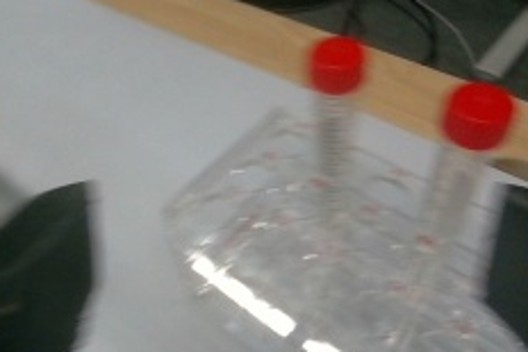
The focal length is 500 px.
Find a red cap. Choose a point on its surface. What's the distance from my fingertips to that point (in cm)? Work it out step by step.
Where the fingertips would meet: pixel (279, 212), depth ≈ 11.2 cm
Red cap: pixel (481, 110), depth ≈ 14.4 cm
Forward = object depth - fingertip depth = 14.4 - 11.2 = 3.2 cm
Right of the fingertips ≈ 6.2 cm
Down from the fingertips ≈ -2.8 cm
Distance = √(forward² + right² + down²) = √(3.2² + 6.2² + (-2.8)²) = 7.5 cm
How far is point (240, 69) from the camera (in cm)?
37.5
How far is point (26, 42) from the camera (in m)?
0.423
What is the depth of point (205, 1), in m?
0.487
